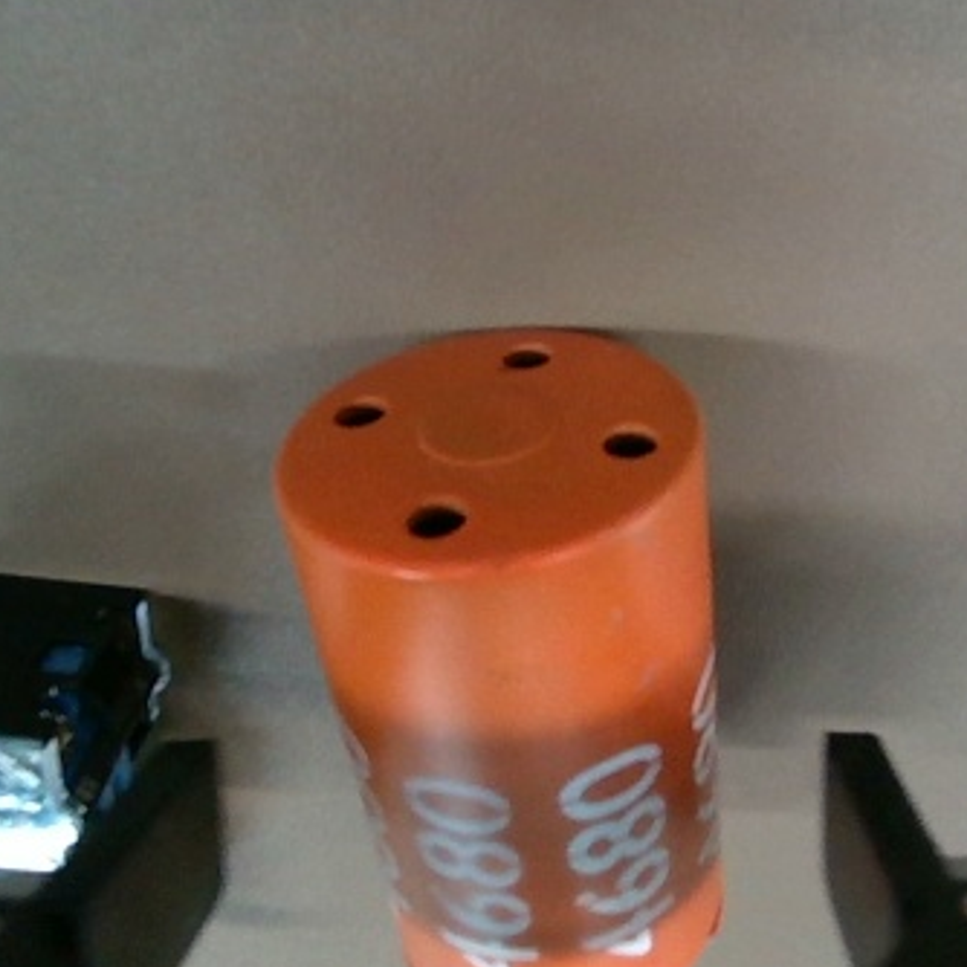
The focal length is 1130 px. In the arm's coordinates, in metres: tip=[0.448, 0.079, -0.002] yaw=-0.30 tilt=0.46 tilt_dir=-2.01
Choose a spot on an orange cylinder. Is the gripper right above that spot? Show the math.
Orange cylinder: at (493, 505)
Where the gripper would land: (526, 769)
Gap right in the picture: about 0.003 m
Gap up in the picture: about 0.069 m
Picture right, in the arm's axes = (cos(yaw), sin(yaw)) = (cos(-0.30), sin(-0.30)) = (0.955, -0.296)
Picture up, in the arm's axes = (-sin(yaw), cos(yaw)) = (0.296, 0.955)
Move = gap right * picture right + gap up * picture up = 0.003 * (0.955, -0.296) + 0.069 * (0.296, 0.955) = (0.023, 0.065) m
New position = tip + move = (0.448, 0.079) + (0.023, 0.065) = (0.471, 0.144) m
Length of the move = sqrt(0.023^2 + 0.065^2) = 0.069 m
Lined up (within 0.02 m)? 0.069 >= 0.02, so no
